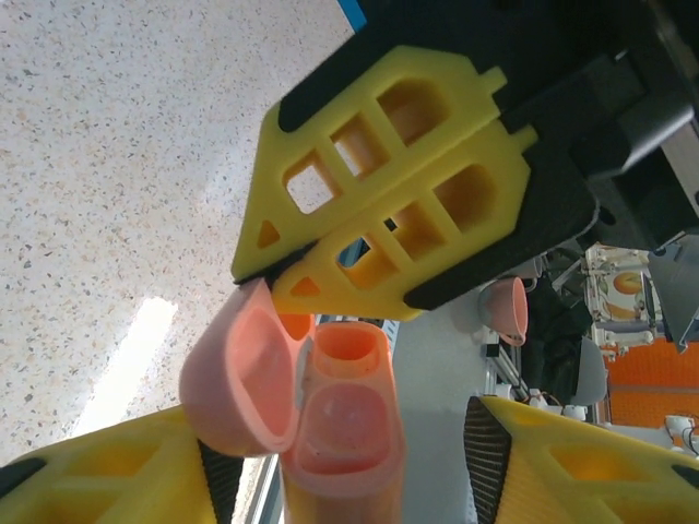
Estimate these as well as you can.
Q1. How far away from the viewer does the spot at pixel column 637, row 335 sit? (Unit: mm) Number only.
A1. 2654

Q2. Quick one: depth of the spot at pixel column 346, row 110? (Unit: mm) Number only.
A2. 75

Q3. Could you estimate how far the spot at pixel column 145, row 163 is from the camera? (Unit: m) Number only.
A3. 0.295

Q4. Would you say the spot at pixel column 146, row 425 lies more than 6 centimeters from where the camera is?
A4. Yes

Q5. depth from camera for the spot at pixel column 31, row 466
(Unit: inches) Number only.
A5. 2.5

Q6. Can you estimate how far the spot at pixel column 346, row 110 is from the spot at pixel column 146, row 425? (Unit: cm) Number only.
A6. 6.5

